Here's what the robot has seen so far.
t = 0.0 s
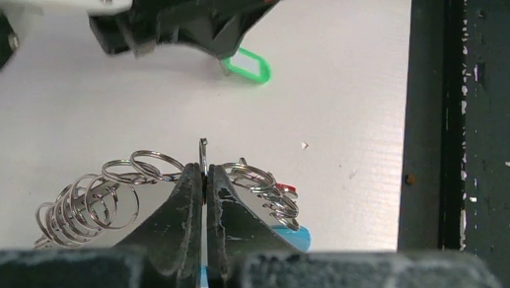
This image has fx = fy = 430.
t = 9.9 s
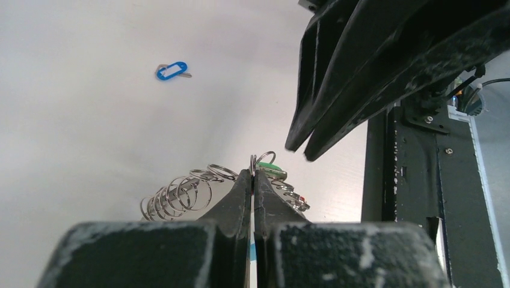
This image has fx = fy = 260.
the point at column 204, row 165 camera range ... 32.2 cm
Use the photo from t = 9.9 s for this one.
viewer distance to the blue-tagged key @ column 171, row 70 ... 38.9 cm
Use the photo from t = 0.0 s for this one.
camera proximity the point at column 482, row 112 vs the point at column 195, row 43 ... the point at column 195, row 43
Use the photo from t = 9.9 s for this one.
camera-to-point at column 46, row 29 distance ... 41.1 cm
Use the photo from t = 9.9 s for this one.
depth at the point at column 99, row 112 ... 34.4 cm
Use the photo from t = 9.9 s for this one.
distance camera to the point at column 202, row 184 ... 31.2 cm
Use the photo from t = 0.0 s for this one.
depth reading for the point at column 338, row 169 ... 31.2 cm
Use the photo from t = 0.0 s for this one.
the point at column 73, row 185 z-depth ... 28.8 cm
